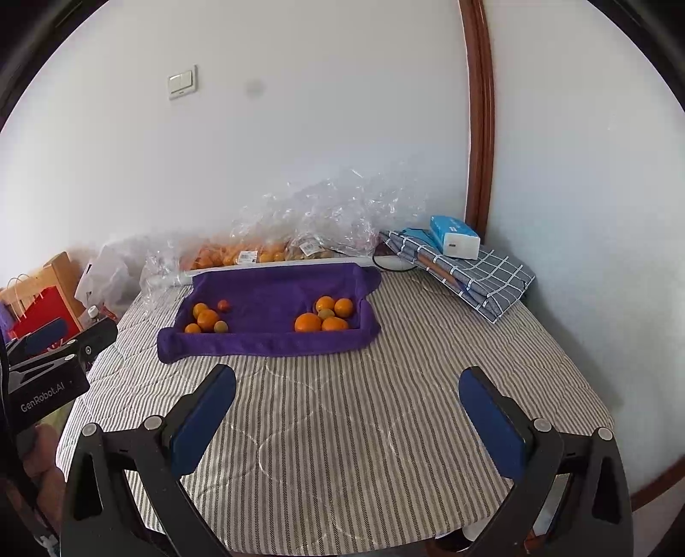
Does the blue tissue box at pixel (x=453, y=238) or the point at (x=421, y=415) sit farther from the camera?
The blue tissue box at pixel (x=453, y=238)
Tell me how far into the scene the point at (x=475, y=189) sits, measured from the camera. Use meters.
0.670 m
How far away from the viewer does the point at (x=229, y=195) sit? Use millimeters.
616 mm
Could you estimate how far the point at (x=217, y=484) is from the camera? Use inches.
8.3 in
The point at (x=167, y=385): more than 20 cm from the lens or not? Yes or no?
Yes
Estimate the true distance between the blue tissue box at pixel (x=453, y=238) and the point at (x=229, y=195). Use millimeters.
564 mm
